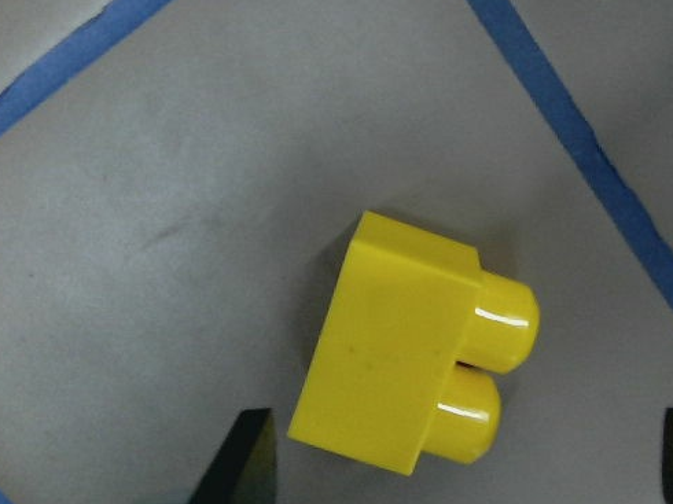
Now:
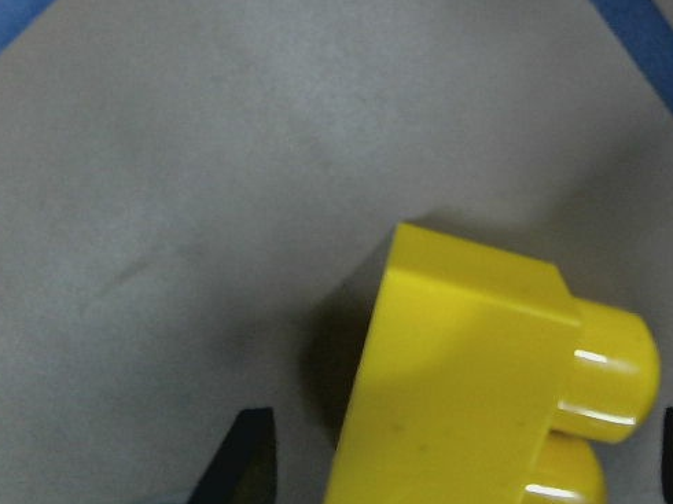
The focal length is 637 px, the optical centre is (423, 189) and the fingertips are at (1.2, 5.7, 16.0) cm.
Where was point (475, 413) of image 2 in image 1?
[406, 343]
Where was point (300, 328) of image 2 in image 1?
[289, 281]
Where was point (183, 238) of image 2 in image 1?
[207, 211]
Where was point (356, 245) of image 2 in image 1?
[334, 224]
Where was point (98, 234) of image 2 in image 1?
[144, 204]
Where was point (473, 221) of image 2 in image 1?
[420, 215]
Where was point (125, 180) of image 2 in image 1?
[167, 166]
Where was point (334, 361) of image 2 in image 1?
[313, 305]
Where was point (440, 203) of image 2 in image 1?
[397, 201]
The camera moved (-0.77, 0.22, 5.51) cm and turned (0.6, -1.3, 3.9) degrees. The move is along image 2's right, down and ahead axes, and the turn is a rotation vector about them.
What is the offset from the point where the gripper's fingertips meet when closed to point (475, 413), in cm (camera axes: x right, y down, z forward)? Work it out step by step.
Match in image 1: (406, 343)
Lens distortion: small
Without the rotation = (406, 343) rotated by (-0.6, 1.3, -3.9) degrees = (431, 350)
Disparity in y = 350 − 413 = -63 px
Pixels from centre = 350 − 189 = 161 px
Depth = (focal length × move down − pixels from centre × move ahead) ÷ disparity = (637 × 0.22 − 161 × 5.51) ÷ (-63) = (140.14 − 887.11) ÷ (-63) = -746.97 ÷ (-63) = 11.9 cm
Right of the camera = (x − centre x) × depth ÷ focal length = (475 − 423) × 11.9 ÷ 637 = 1.0 cm
Down from the camera = (y − centre y) × depth ÷ focal length = (413 − 189) × 11.9 ÷ 637 = 4.2 cm
Offset = (right, down, depth) − fingertips = (1.0, 4.2, 11.9) − (1.2, 5.7, 16.0) = (-0.2, -1.5, -4.1) cm
Would the fingertips close on that exact spot? no
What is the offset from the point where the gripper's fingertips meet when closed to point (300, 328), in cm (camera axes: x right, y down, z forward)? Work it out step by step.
Match in image 1: (289, 281)
Lens distortion: small
Without the rotation = (289, 281) rotated by (-0.6, 1.3, -3.9) degrees = (311, 296)
Disparity in y = 296 − 328 = -32 px
Pixels from centre = 296 − 189 = 107 px
Depth = (focal length × move down − pixels from centre × move ahead) ÷ disparity = (637 × 0.22 − 107 × 5.51) ÷ (-32) = (140.14 − 589.57) ÷ (-32) = -449.43 ÷ (-32) = 14.0 cm
Right of the camera = (x − centre x) × depth ÷ focal length = (300 − 423) × 14.0 ÷ 637 = -2.7 cm
Down from the camera = (y − centre y) × depth ÷ focal length = (328 − 189) × 14.0 ÷ 637 = 3.1 cm
Offset = (right, down, depth) − fingertips = (-2.7, 3.1, 14.0) − (1.2, 5.7, 16.0) = (-3.9, -2.6, -2.0) cm
Would the fingertips close on that exact spot? no
